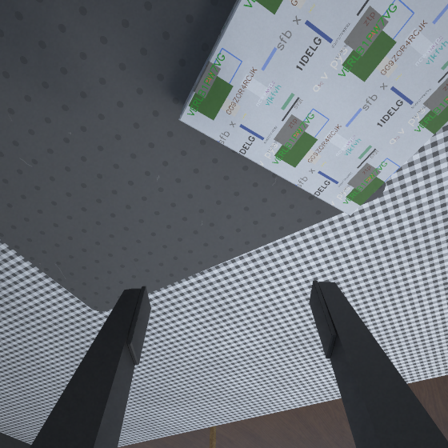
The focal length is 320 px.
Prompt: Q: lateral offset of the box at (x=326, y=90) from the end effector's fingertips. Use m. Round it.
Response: Right: 0.06 m

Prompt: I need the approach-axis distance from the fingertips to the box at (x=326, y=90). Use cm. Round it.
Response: 10 cm

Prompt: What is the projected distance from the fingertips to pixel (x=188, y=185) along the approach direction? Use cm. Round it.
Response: 13 cm

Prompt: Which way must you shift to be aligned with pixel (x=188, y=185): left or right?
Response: Left

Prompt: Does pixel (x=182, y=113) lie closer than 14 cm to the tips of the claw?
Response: Yes

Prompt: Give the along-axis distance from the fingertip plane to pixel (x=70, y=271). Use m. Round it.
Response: 0.13 m

